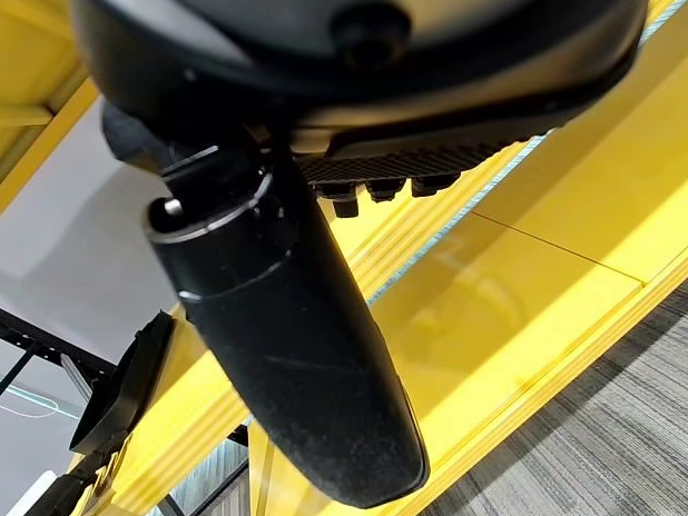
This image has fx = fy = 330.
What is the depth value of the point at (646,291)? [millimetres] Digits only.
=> 469
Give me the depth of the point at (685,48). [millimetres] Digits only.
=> 682
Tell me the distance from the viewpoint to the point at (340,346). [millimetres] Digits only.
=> 94
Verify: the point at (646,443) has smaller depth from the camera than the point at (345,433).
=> No
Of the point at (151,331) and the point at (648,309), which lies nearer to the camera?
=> point at (648,309)
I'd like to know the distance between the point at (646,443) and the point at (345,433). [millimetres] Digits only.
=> 651
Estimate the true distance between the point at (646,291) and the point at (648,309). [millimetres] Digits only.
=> 31
